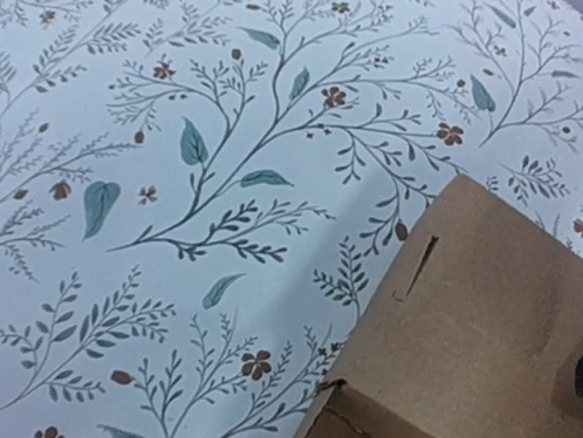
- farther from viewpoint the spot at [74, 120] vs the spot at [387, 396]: The spot at [74, 120]
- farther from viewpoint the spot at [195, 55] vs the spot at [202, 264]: The spot at [195, 55]
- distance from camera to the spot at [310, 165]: 0.254 m
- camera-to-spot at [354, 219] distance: 0.243 m
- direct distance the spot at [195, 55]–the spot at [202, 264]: 0.139 m
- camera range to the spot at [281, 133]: 0.261 m
